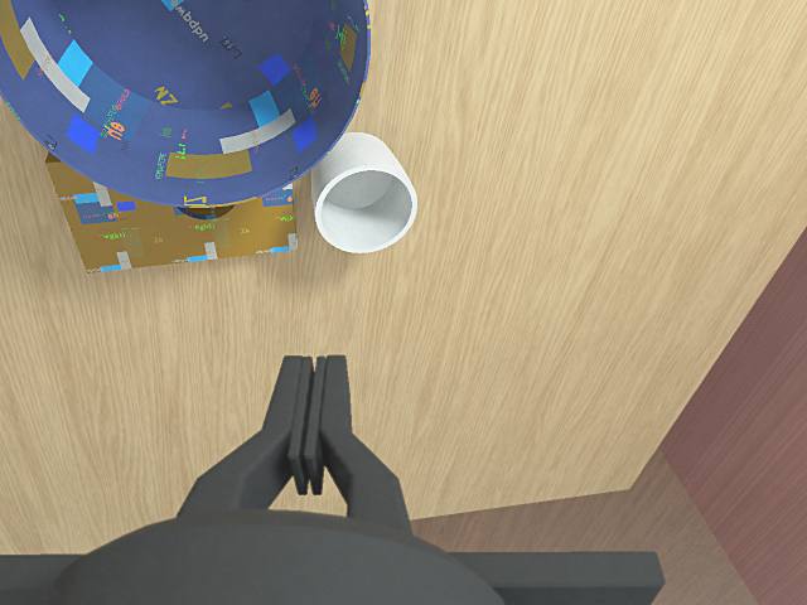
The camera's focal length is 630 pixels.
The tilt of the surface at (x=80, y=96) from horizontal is 80 deg.
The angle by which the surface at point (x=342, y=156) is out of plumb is 4 deg.
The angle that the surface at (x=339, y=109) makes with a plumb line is 1 deg.
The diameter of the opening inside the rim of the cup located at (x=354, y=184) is 57 mm.
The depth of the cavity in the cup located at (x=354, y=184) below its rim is 42 mm.
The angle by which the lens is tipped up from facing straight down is 44 deg.
